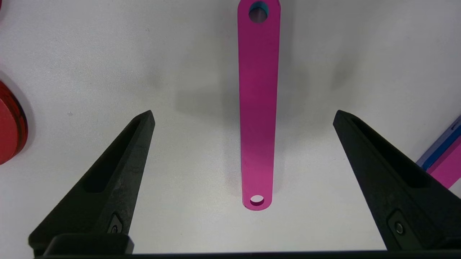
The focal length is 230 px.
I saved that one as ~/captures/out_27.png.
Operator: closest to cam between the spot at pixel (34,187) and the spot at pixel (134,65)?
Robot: The spot at pixel (134,65).
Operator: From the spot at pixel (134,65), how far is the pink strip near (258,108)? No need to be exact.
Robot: 0.07 m.
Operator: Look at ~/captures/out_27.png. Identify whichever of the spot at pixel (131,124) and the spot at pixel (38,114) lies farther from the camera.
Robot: The spot at pixel (38,114).
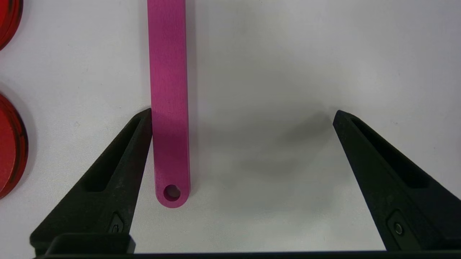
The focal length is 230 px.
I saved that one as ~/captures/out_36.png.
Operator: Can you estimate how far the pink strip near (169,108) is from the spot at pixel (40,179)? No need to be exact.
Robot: 0.08 m.
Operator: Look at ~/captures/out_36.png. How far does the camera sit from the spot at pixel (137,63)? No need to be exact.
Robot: 0.12 m.
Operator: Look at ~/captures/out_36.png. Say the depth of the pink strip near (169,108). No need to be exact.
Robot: 0.12 m.
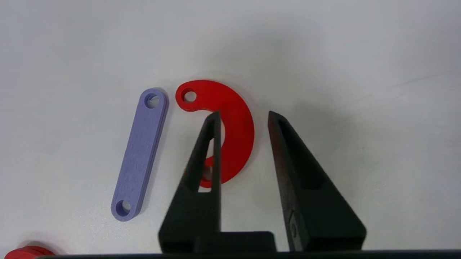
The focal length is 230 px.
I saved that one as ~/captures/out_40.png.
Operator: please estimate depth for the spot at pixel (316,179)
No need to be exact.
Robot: 0.08 m.
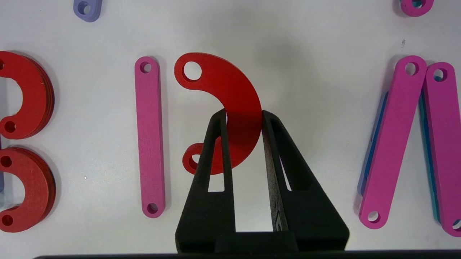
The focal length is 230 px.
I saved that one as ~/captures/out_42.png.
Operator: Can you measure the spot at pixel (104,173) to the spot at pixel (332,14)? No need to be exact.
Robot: 0.22 m.
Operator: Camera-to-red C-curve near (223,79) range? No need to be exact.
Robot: 0.12 m.
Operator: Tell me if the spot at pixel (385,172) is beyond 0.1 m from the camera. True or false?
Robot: True.
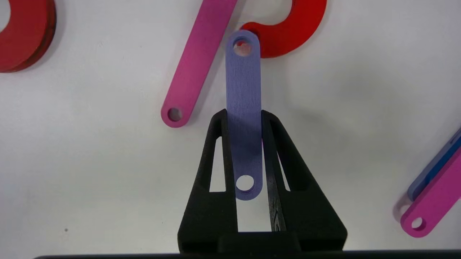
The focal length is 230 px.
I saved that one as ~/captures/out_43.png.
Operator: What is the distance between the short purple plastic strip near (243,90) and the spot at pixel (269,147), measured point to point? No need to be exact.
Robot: 0.03 m.
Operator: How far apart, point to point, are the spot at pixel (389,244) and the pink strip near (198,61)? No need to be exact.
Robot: 0.18 m.
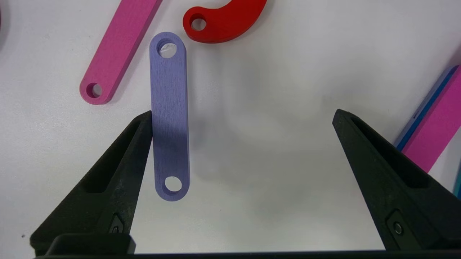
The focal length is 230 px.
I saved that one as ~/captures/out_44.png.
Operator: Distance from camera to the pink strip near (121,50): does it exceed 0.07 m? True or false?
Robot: True.
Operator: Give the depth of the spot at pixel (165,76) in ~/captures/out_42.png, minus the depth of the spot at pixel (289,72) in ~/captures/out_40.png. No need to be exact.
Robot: 0.03 m.
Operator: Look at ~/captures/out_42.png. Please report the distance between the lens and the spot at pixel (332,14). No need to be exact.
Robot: 0.18 m.
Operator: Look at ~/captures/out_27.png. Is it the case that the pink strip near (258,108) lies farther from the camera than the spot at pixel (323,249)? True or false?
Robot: False.
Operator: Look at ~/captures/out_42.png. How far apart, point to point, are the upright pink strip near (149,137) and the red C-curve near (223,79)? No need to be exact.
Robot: 0.09 m.
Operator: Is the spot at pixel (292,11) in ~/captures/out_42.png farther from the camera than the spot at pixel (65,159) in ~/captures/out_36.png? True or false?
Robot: True.
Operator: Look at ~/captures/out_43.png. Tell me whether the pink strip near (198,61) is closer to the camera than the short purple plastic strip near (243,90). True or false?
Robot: False.
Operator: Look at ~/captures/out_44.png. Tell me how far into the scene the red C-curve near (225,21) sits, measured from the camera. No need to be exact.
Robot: 0.14 m.
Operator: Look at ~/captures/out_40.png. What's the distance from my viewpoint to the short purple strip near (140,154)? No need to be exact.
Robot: 0.15 m.
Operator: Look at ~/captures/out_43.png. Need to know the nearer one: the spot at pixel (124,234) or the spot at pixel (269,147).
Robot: The spot at pixel (269,147).
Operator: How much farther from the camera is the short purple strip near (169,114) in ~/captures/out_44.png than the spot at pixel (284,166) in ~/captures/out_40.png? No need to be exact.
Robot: 0.03 m.
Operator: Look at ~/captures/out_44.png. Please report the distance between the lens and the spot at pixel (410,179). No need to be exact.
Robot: 0.08 m.
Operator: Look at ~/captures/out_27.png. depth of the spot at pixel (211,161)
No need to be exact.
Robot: 0.15 m.
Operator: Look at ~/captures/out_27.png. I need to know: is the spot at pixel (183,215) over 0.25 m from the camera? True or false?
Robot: False.
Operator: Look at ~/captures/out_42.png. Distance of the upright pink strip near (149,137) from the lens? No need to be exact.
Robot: 0.18 m.
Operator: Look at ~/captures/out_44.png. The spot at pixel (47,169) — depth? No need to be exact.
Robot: 0.15 m.
